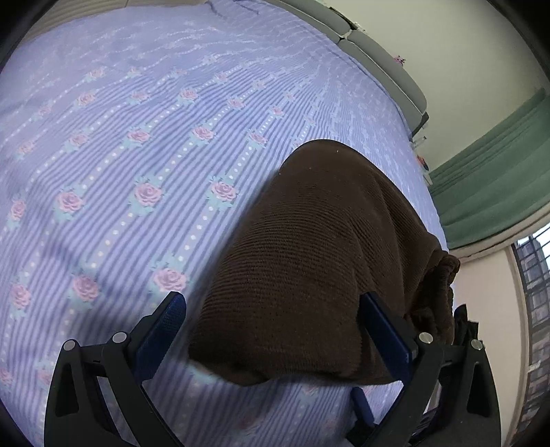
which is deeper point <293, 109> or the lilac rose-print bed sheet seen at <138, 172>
point <293, 109>
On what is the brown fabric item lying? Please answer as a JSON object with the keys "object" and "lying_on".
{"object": "brown fabric item", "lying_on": "floral bed sheet"}
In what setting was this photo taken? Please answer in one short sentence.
The photo was taken indoors, over a bed.
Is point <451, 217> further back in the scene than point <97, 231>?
yes
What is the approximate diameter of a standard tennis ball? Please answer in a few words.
About 6.7 centimetres
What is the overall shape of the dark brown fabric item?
An irregular, rounded mound
